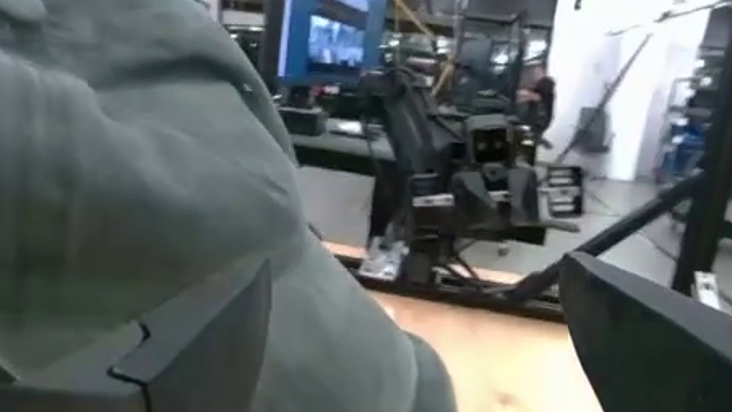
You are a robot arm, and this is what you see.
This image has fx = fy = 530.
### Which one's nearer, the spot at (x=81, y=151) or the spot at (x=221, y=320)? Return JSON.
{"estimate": "spot at (x=221, y=320)"}

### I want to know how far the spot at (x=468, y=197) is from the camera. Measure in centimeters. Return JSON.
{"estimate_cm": 54}

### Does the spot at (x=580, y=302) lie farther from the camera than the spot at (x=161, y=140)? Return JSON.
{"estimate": false}

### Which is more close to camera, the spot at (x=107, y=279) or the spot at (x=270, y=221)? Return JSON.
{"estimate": "spot at (x=107, y=279)"}

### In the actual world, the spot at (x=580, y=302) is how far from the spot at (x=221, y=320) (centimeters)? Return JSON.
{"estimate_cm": 6}

